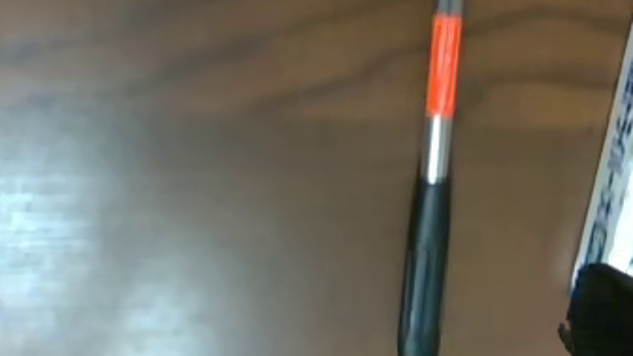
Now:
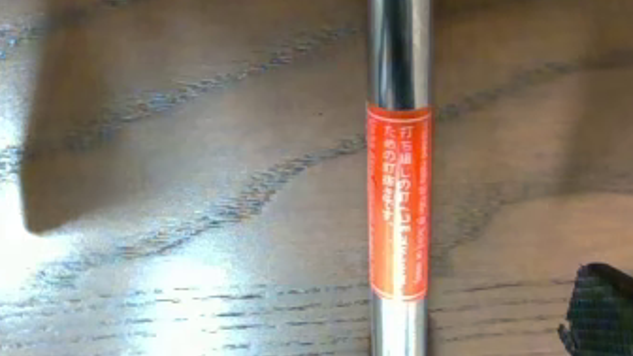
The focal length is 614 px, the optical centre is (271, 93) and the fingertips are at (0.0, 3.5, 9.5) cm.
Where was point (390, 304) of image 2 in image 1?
[437, 118]
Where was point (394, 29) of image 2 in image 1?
out of view
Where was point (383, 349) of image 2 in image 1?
[429, 148]
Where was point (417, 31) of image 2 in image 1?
out of view
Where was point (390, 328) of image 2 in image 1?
[434, 134]
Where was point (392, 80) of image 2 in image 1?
[447, 2]
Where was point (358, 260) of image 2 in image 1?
[417, 107]
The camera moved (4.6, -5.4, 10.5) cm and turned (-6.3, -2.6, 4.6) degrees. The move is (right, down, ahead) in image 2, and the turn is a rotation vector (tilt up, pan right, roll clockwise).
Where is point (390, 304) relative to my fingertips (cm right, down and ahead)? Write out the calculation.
Match in image 1: (437, 118)
Lens distortion: small
With the camera's turn undone = (437, 118) rotated by (6.3, 2.6, -4.6) degrees = (467, 36)
Parallax in y = 36 - 304 = -268 px
Pixels from centre = 36 - 93 = -57 px
Depth = (focal length · move down - pixels from centre · move ahead) / parallax = (614 · (-5.4) - (-57) · 10.5) / (-268) = (-3315.6 - (-598.5)) / (-268) = -2717.1 / (-268) = 10.1 cm
Right of the camera = (x - centre x) · depth / focal length = (390 - 271) · 10.1 / 614 = 2.0 cm
Down from the camera = (y - centre y) · depth / focal length = (304 - 93) · 10.1 / 614 = 3.5 cm
From the fingertips = (right, down, depth) - fingertips = (2.0, 3.5, 10.1) - (0.0, 3.5, 9.5) = (2.0, 0.0, 0.6) cm
Between the fingers? maybe
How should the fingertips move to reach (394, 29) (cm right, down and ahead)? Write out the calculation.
Match in image 1: out of view, so can't triangulate
Depth by eye ≈ 8.5 cm
Right of the camera = (x - centre x) · depth / focal length = (394 - 271) · 8.5 / 614 = 1.7 cm
Down from the camera = (y - centre y) · depth / focal length = (29 - 93) · 8.5 / 614 = -0.9 cm
From the fingertips = (right, down, depth) - fingertips = (1.7, -0.9, 8.5) - (0.0, 3.5, 9.5) = (1.7, -4.4, -1.0) cm
Between the fingers? no
